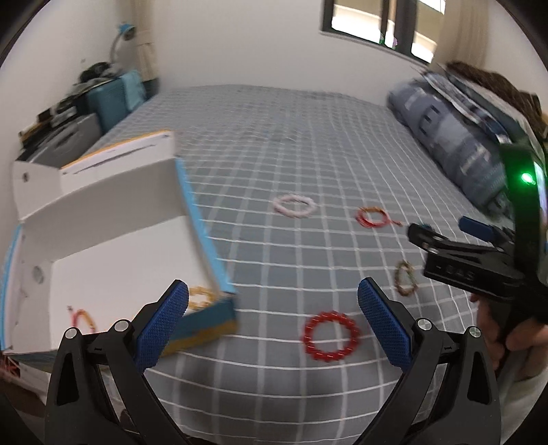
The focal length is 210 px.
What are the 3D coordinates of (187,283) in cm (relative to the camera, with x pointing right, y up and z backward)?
(-12.0, -8.2, -27.2)

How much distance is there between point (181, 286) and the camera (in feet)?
0.32

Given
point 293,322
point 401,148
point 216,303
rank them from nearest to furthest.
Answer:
point 216,303, point 293,322, point 401,148

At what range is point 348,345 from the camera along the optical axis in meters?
0.22

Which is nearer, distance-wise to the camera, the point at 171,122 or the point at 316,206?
the point at 316,206

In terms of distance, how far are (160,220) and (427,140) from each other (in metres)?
1.03

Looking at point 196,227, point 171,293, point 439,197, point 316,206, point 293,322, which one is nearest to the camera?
point 171,293

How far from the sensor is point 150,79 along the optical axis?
0.86 metres

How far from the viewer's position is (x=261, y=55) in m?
0.88

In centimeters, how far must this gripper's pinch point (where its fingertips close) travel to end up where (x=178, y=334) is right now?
11.8

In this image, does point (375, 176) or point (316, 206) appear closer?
point (316, 206)

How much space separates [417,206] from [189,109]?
3.210 feet

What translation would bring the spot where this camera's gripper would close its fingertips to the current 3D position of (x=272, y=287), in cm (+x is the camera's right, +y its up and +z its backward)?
(0.0, -5.0, -15.0)

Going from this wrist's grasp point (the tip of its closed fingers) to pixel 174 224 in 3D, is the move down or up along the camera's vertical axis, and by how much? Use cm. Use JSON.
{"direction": "up", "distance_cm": 3.5}

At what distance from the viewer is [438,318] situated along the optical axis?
24.0 centimetres

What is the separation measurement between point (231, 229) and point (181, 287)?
25.0 centimetres

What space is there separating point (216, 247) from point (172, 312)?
9.32 inches

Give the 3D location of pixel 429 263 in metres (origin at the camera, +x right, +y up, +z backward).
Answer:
(0.107, -0.026, -0.113)

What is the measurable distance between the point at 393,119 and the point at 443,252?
1.12m

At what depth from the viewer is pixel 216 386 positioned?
0.18 metres

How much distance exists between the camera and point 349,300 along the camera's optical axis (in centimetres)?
27.0

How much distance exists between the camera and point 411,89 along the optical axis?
0.76 metres

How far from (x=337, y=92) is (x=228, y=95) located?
61.0 centimetres

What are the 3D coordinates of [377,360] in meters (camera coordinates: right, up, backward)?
(0.134, -0.173, -0.203)

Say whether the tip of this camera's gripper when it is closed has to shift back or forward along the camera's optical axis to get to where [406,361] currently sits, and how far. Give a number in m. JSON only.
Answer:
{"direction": "back", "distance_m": 0.077}

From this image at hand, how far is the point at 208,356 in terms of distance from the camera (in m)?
0.21

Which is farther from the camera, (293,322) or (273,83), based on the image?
(273,83)
